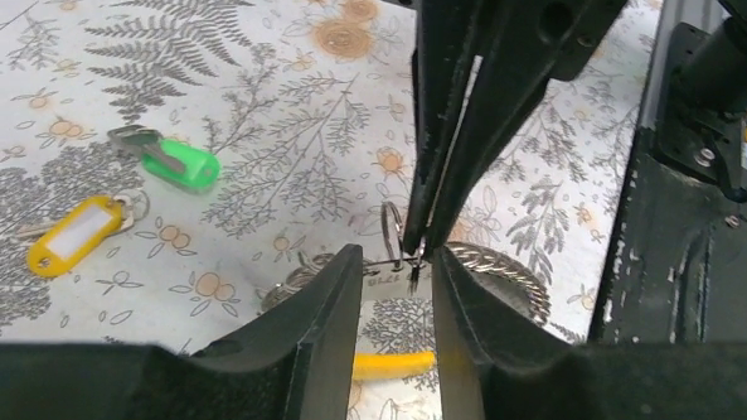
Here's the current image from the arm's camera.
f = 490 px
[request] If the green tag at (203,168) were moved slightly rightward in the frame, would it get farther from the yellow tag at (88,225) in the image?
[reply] yes
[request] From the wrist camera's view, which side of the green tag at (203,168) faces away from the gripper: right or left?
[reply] left
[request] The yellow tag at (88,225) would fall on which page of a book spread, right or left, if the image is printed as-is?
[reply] left
